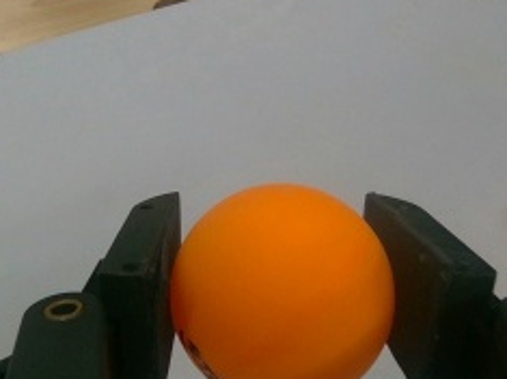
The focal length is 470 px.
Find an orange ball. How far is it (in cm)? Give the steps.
Position in the image: (283, 276)
Endpoints: (171, 295), (393, 295)
Size in the image = 393 - 171 = 222 px
Physical size ≈ 4.1 cm
Depth = focal length × physical size / size in the image = 470 × 4.1 / 222 = 8.7 cm
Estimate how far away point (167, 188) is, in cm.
22.6
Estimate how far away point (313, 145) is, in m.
0.258
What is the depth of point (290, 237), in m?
0.083
